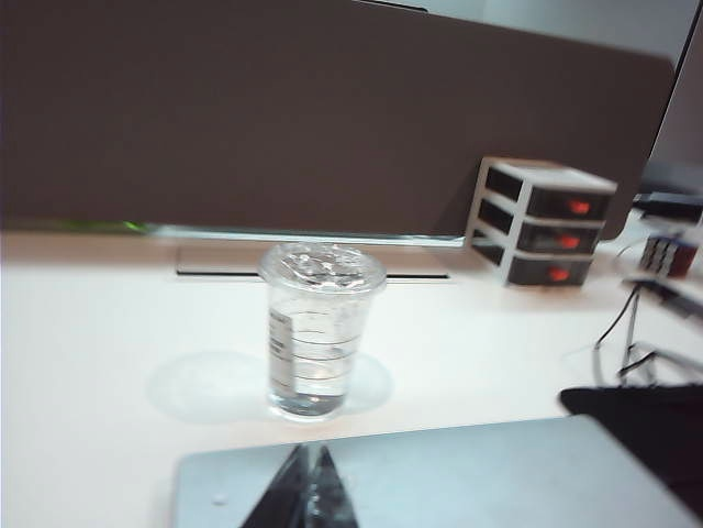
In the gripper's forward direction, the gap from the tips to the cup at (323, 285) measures 22.8cm.
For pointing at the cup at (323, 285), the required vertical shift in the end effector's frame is down.
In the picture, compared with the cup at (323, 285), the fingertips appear lower.
